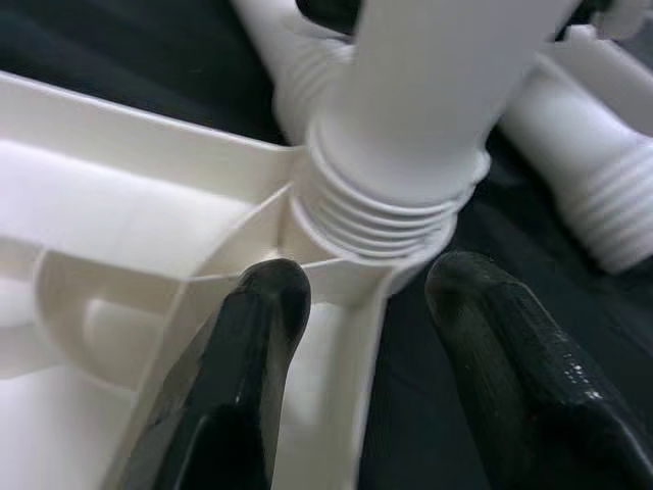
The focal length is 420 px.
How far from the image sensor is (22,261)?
0.451 feet

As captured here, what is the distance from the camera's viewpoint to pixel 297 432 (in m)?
0.131

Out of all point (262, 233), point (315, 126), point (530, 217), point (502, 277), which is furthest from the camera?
point (530, 217)

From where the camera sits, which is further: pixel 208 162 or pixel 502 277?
pixel 208 162

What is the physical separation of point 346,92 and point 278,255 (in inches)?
3.12

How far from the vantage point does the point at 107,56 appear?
20.9cm

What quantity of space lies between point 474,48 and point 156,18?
0.219m

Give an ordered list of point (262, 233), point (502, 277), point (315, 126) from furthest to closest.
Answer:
point (262, 233), point (315, 126), point (502, 277)

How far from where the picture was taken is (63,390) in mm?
126

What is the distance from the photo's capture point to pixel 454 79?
84 mm

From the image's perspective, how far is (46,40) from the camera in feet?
0.671

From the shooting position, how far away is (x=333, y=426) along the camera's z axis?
0.132m

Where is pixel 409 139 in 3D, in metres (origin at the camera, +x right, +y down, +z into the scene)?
(0.018, -0.024, 0.099)

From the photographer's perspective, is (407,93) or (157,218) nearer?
(407,93)

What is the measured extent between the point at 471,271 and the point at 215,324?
0.182 feet

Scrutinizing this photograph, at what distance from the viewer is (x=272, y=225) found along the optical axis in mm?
156

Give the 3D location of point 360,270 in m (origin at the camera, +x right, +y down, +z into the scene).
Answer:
(0.010, 0.009, 0.137)

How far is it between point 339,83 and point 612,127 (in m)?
0.152

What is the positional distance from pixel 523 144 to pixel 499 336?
177 millimetres

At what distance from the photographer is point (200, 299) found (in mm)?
133

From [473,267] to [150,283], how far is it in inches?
3.89

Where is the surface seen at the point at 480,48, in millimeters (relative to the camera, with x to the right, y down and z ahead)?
(28, -36, 78)
